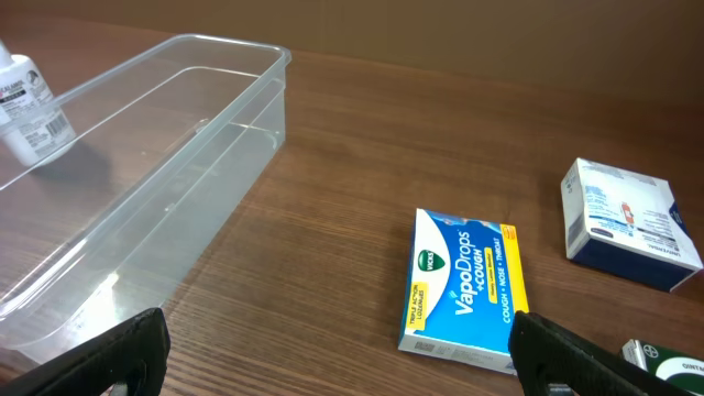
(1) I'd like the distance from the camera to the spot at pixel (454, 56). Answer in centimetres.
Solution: Roughly 55.6 centimetres.
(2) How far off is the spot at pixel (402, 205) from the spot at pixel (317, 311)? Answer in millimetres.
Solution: It comes to 135 millimetres.
